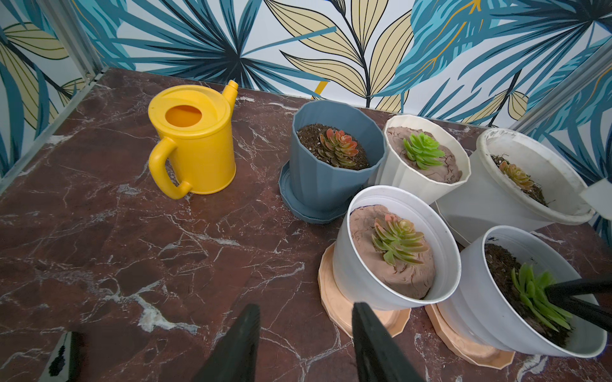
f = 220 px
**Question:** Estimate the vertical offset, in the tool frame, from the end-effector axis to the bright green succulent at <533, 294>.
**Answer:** down: 4.8 inches

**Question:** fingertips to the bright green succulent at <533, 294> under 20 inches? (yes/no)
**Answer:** yes

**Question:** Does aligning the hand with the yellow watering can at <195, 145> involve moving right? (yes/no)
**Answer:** no

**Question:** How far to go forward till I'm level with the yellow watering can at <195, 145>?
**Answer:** about 7.8 inches

